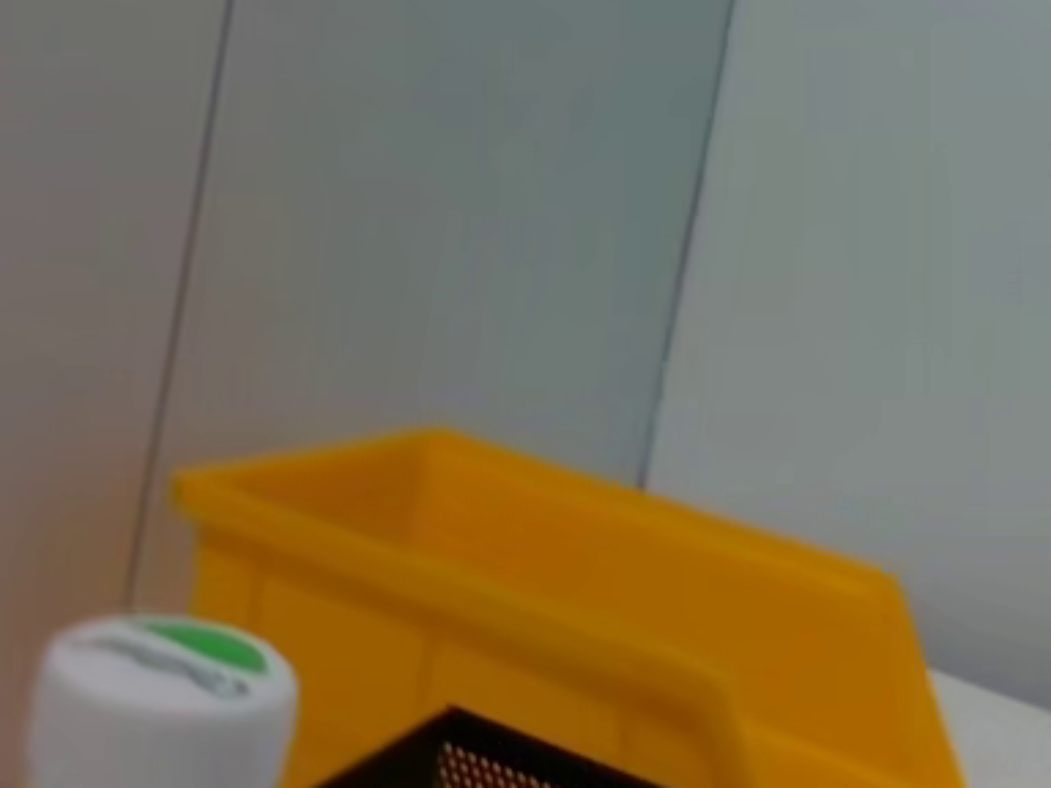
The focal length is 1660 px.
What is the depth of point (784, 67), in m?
0.924
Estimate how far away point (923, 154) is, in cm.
90.1
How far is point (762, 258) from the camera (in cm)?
92.7
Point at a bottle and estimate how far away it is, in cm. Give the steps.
Pixel: (160, 718)
Edges: (31, 722), (294, 722)
Span in pixels = 294 - 31 = 263 px
Actual span: about 3.1 cm
Distance = focal length * actual span / span in pixels = 1660 * 3.1 / 263 = 19.6 cm
